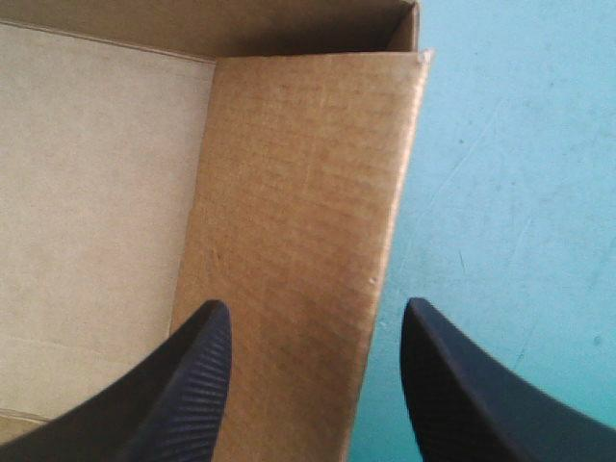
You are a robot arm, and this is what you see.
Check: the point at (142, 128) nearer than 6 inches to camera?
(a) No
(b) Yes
(a) No
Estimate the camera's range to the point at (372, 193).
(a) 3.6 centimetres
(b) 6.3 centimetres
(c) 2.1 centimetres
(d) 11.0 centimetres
(d) 11.0 centimetres
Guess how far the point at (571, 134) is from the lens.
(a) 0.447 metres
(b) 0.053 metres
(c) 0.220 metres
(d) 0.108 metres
(c) 0.220 metres
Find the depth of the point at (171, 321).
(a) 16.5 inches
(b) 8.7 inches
(b) 8.7 inches
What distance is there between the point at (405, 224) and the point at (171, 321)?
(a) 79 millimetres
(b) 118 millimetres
(b) 118 millimetres
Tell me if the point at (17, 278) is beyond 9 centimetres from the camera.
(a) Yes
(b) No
(a) Yes
